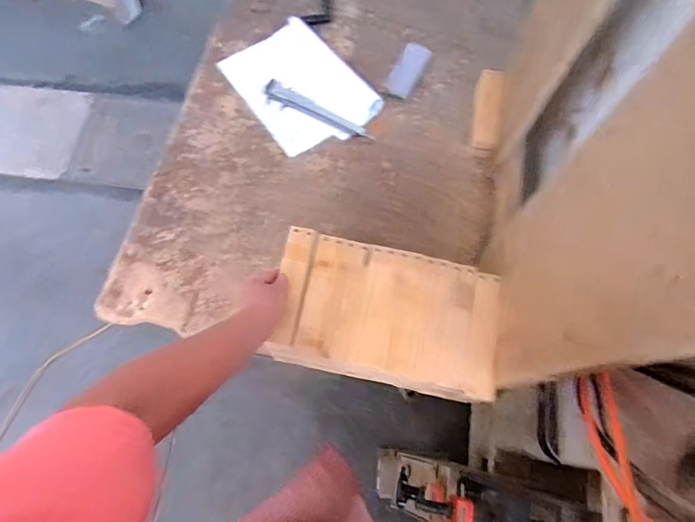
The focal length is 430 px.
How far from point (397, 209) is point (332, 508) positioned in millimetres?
517

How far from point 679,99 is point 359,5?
2.879ft

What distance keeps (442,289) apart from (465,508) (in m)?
0.386

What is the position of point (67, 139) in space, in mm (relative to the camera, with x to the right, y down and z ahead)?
(-1091, -472, 1670)

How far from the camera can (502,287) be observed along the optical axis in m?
0.632

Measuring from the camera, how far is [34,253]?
168.9 cm

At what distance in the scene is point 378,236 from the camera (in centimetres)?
80.6

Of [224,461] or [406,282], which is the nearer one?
[406,282]

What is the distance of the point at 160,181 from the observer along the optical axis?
0.852 metres

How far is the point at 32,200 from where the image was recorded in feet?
5.251

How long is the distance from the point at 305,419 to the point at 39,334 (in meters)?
1.226

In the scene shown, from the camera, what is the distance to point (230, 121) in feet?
2.975

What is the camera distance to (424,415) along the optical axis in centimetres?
122.6

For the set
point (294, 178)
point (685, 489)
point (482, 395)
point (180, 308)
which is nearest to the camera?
point (685, 489)

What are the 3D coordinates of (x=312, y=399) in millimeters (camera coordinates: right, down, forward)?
(-108, 422, 1307)

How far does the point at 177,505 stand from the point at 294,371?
479mm

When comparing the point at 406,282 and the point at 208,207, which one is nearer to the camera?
the point at 406,282

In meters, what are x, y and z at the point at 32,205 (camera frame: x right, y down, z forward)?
(-1.183, -0.209, 1.610)

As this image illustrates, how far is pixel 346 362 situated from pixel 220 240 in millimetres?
353

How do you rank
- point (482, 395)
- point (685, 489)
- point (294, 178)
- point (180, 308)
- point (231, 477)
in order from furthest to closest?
point (231, 477)
point (294, 178)
point (180, 308)
point (482, 395)
point (685, 489)

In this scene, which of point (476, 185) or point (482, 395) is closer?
point (482, 395)

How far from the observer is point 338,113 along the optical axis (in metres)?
0.916

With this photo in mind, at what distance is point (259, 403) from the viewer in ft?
4.308
